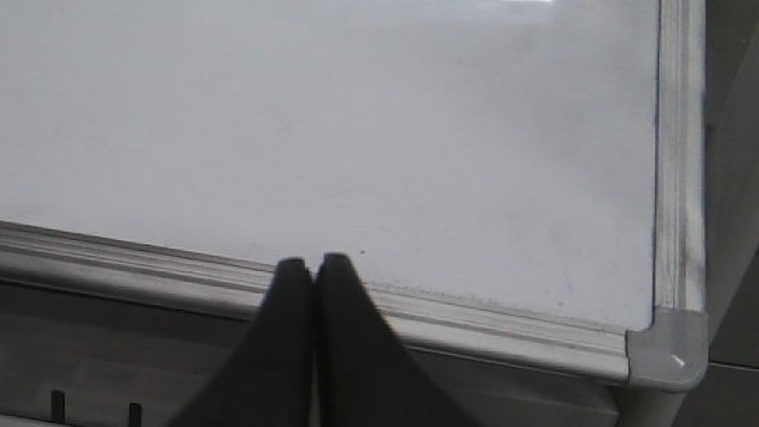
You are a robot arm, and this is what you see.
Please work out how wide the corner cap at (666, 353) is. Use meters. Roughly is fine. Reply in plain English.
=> The span of the corner cap at (666, 353) from edge to edge is 0.03 meters.
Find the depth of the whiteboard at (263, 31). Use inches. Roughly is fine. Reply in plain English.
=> The distance between the lens and the whiteboard at (263, 31) is 12 inches.
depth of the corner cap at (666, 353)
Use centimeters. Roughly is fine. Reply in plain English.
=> The distance from the camera to the corner cap at (666, 353) is 26 centimeters.
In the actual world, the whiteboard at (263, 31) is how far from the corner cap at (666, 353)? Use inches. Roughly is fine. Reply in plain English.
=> The distance separating the whiteboard at (263, 31) and the corner cap at (666, 353) is roughly 8 inches.
